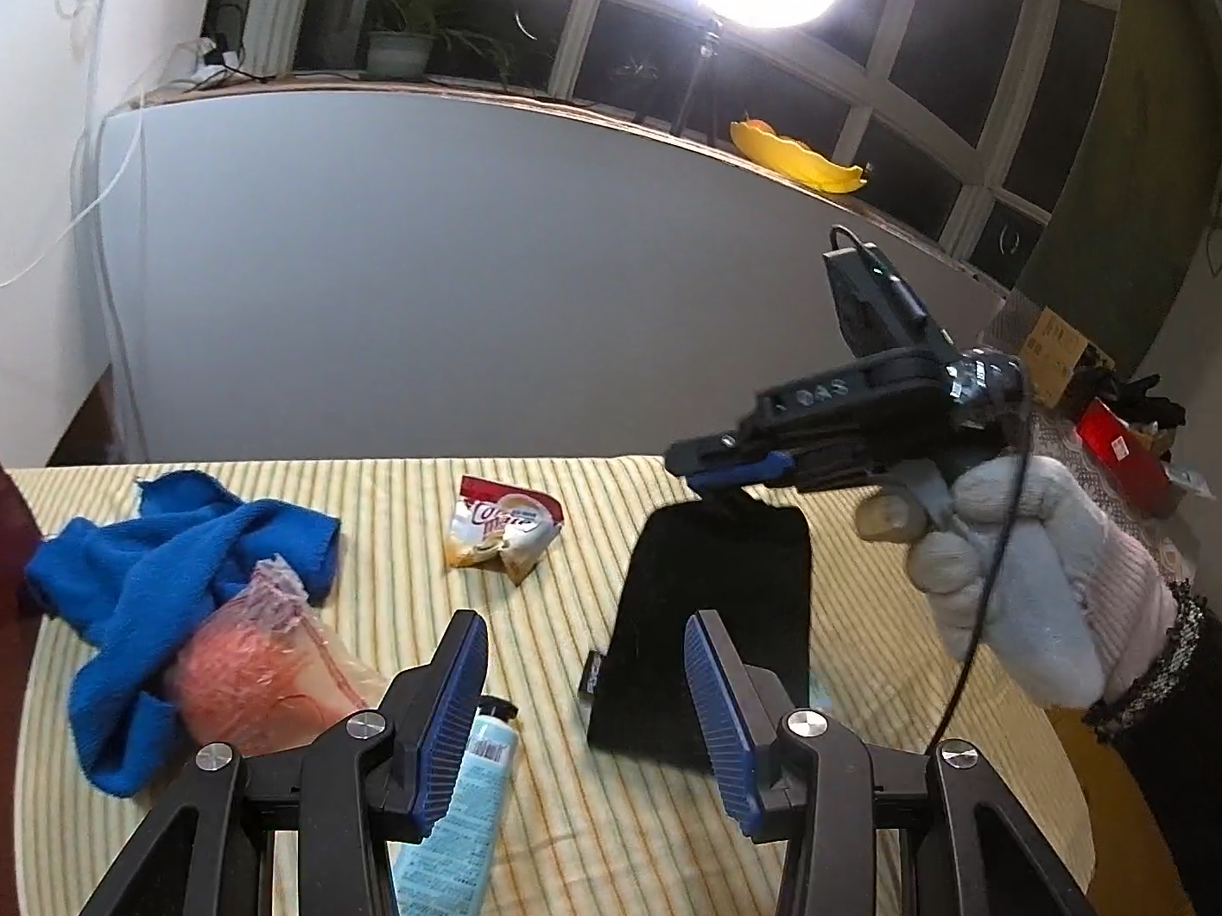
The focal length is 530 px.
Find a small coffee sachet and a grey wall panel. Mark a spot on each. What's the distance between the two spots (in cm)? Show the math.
Small coffee sachet: pixel (503, 530), depth ~ 26.4 cm
Grey wall panel: pixel (468, 275), depth ~ 56.1 cm
Difference across the image ~ 27.6 cm
Depth difference = 56.1 - 26.4 = 29.7 cm
Total distance = sqrt(difference across the image**2 + depth difference**2) = sqrt(27.6**2 + 29.7**2) = 40.5 cm
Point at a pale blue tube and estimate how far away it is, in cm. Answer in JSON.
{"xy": [459, 845], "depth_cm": 15.6}
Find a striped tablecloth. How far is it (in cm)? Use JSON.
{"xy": [641, 862], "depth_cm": 17.3}
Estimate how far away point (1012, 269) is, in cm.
160.6
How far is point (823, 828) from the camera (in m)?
0.05
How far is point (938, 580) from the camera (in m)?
0.19
